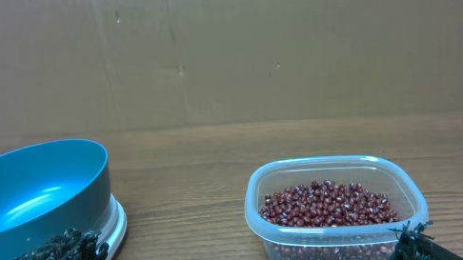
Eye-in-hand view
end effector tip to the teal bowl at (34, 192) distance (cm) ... 38
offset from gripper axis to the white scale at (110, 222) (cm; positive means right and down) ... (-15, 16)
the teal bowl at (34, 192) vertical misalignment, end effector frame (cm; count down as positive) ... 15
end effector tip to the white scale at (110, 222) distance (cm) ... 29
